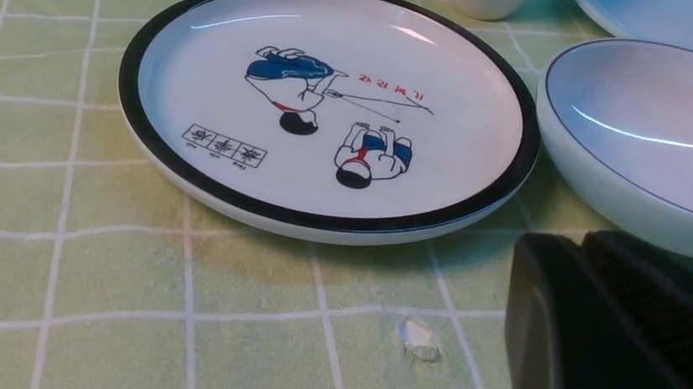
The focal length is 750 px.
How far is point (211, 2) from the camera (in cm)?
39.1
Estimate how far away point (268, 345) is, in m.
0.253
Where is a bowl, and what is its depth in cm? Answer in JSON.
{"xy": [681, 140], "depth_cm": 36.5}
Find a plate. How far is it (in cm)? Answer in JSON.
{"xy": [332, 115], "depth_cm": 35.1}
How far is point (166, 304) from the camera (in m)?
0.262
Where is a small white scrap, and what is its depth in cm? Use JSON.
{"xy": [413, 331], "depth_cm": 26.4}
